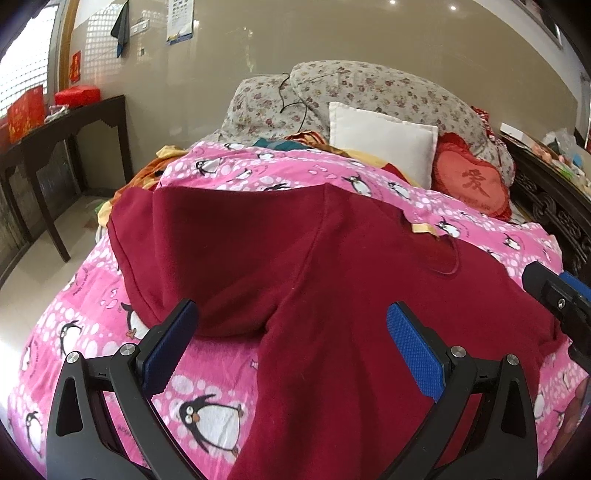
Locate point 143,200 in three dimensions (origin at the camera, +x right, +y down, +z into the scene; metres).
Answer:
(-0.216, -0.060, 0.276)

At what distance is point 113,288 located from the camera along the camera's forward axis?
0.203m

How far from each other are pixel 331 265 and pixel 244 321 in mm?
95

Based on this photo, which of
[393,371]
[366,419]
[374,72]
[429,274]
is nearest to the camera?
[366,419]

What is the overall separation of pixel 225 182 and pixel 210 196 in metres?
0.162

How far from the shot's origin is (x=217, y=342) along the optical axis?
0.180 metres

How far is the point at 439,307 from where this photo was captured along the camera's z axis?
201 mm

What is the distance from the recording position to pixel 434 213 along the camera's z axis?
379mm

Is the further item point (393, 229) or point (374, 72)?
point (374, 72)

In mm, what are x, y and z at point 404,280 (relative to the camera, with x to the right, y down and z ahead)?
(117, 40, 216)

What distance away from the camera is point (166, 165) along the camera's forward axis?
549mm

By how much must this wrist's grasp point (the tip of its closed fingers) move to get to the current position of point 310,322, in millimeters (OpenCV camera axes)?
(15, 31, 47)

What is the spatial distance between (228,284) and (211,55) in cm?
127.6

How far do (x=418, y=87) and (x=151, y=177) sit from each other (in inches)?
38.45

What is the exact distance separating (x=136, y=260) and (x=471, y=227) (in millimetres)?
553

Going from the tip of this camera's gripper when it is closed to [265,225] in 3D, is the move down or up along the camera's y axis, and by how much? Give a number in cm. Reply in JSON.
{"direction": "up", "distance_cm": 5.1}

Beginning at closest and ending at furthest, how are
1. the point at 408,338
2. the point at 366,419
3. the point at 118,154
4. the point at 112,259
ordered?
the point at 408,338
the point at 366,419
the point at 112,259
the point at 118,154

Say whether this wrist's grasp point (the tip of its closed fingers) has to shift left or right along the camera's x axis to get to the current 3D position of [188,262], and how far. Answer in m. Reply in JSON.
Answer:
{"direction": "left", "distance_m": 0.082}

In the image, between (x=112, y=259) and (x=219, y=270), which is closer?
(x=219, y=270)

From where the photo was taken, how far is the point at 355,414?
138 millimetres

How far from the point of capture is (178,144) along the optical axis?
47.39 inches

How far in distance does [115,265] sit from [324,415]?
0.307 metres

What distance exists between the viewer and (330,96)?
707mm

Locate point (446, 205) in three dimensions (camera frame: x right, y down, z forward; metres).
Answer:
(0.337, -0.080, 0.413)

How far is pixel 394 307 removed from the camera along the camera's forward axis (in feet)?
0.333

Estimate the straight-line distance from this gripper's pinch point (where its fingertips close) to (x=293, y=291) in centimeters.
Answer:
5.8
